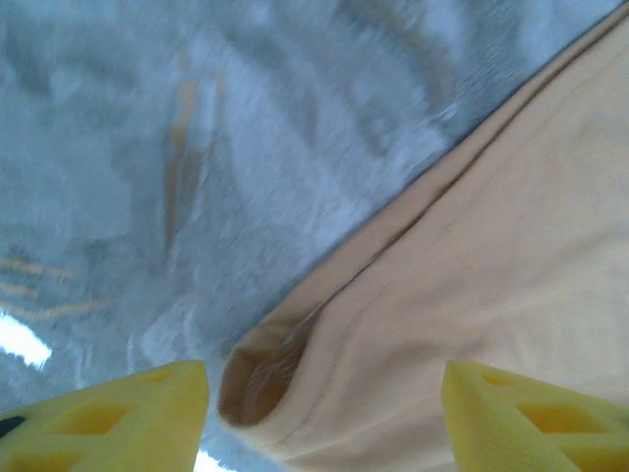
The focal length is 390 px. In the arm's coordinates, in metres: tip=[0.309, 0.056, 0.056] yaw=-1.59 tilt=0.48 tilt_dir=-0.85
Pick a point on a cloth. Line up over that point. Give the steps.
Cloth: pixel (494, 265)
Going straight down, the gripper lands at: (282, 326)
Offset right in the image ~ 0.089 m
Offset up in the image ~ 0.015 m
Image right, in the arm's axes = (cos(yaw), sin(yaw)) = (cos(-1.59), sin(-1.59)) = (-0.019, -1.000)
Image up, in the arm's axes = (-sin(yaw), cos(yaw)) = (1.000, -0.019)
Move = offset right * image right + offset up * image up = 0.089 * (-0.019, -1.000) + 0.015 * (1.000, -0.019) = (0.013, -0.089) m
Goal = tip + move = (0.309, 0.056) + (0.013, -0.089) = (0.322, -0.033) m
Distance to move = sqrt(0.013**2 + (-0.089)**2) = 0.090 m
Lined up before moving (within 0.02 m)? 0.090 >= 0.02, so no
